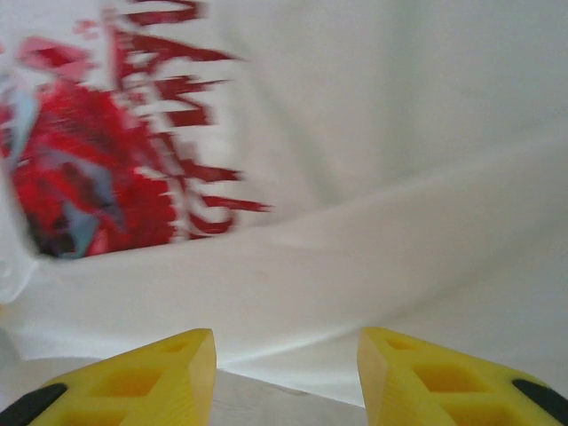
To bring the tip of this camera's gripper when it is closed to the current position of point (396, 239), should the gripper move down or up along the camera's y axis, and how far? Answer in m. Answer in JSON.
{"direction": "up", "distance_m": 0.025}

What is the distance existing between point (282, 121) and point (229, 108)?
0.03 metres

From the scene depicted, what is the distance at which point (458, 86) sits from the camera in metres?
0.12

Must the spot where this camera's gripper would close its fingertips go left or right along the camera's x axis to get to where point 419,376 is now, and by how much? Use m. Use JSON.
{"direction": "right", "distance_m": 0.026}

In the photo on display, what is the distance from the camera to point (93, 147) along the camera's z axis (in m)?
0.22

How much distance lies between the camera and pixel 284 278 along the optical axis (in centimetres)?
17.0

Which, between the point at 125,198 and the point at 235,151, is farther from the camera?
the point at 125,198

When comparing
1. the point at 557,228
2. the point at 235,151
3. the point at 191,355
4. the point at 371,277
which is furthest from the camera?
the point at 235,151

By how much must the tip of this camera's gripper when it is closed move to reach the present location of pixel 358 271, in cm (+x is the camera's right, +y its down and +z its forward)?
(3.2, -1.1, 5.6)

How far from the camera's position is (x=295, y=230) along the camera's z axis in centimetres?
16.2

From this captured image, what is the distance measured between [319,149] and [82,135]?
161 millimetres

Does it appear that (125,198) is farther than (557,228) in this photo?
Yes

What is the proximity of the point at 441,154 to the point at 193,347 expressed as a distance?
4.07 inches

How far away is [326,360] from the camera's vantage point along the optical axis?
16.6 centimetres

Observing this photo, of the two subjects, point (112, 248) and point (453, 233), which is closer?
point (453, 233)

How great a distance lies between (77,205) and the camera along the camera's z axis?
23.5 cm

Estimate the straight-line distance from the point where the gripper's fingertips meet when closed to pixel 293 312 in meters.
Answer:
0.08

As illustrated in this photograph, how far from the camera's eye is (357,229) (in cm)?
14.6

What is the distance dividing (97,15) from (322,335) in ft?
0.73

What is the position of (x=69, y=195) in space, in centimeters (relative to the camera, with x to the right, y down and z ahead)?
(-14.3, -1.3, 23.5)

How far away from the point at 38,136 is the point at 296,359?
21.9 centimetres

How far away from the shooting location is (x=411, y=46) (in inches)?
4.83

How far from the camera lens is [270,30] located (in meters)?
0.15

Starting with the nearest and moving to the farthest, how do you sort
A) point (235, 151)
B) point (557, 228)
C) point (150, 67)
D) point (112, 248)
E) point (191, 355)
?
point (191, 355) → point (557, 228) → point (235, 151) → point (150, 67) → point (112, 248)

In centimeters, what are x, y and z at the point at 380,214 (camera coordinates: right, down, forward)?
(4.0, 0.0, 14.0)

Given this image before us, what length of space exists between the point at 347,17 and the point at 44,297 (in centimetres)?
32.9

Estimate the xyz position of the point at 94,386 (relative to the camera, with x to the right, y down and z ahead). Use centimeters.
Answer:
(-3.4, 3.2, 6.4)
